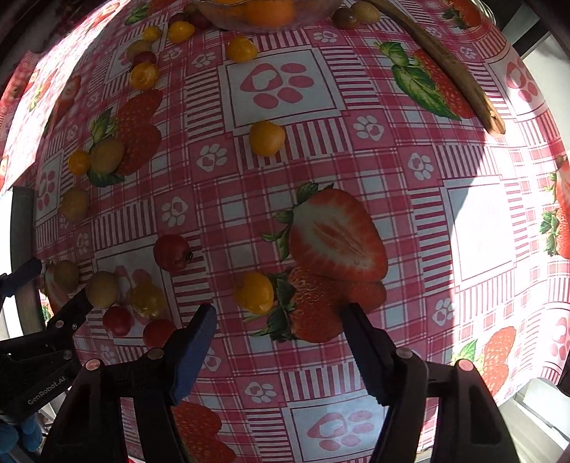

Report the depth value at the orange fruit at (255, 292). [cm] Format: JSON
{"estimate_cm": 11.1}
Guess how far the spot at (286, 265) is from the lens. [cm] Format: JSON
{"estimate_cm": 12.5}
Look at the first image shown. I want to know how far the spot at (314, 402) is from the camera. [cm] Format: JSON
{"estimate_cm": 11.7}
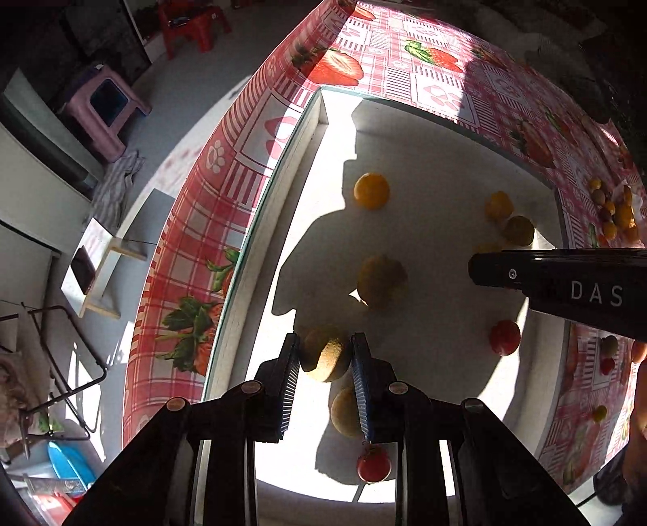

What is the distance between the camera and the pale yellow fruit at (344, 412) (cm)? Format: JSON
{"estimate_cm": 10.3}
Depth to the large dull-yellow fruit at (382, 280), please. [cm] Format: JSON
{"estimate_cm": 11.6}
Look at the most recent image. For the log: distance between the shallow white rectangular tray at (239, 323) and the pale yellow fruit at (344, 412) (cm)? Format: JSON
{"estimate_cm": 6.7}
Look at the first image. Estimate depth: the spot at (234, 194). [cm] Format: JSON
{"estimate_cm": 12.9}
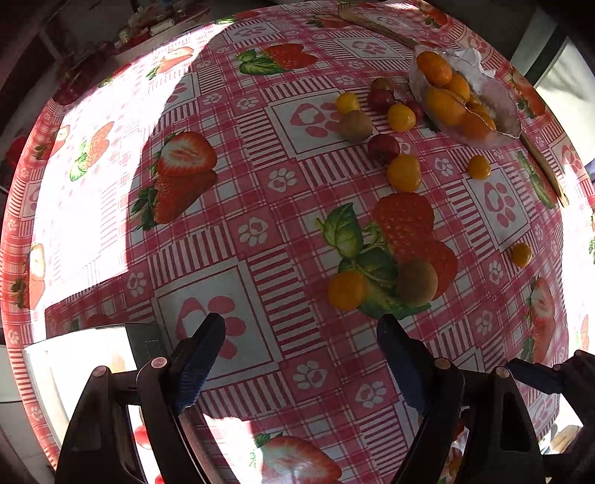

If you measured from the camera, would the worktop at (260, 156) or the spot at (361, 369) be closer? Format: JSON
{"estimate": "spot at (361, 369)"}
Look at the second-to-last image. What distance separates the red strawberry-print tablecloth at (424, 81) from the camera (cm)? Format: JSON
{"estimate_cm": 19.4}
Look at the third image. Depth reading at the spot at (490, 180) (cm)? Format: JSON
{"estimate_cm": 14.7}
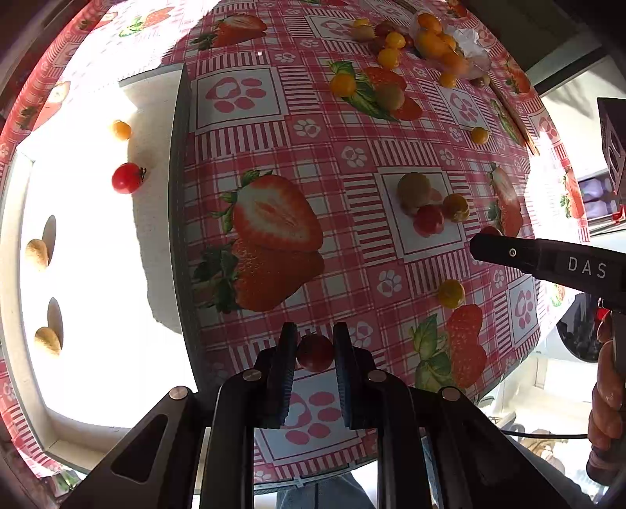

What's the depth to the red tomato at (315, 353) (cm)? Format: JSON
{"estimate_cm": 11.8}
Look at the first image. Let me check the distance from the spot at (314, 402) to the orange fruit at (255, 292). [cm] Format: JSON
{"estimate_cm": 8.5}
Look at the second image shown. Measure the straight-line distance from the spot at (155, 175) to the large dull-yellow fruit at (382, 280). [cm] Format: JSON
{"estimate_cm": 105.1}
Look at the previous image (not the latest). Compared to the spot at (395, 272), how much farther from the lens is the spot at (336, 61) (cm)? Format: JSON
{"estimate_cm": 5.1}
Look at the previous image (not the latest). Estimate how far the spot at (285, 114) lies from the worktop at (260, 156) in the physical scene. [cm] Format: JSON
{"estimate_cm": 4.9}
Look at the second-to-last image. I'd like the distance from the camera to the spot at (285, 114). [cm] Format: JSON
{"estimate_cm": 16.3}
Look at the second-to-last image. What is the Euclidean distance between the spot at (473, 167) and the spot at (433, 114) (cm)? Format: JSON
{"estimate_cm": 5.5}
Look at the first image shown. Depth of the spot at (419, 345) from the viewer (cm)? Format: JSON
{"estimate_cm": 11.6}
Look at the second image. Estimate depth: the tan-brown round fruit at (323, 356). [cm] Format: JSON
{"estimate_cm": 10.8}
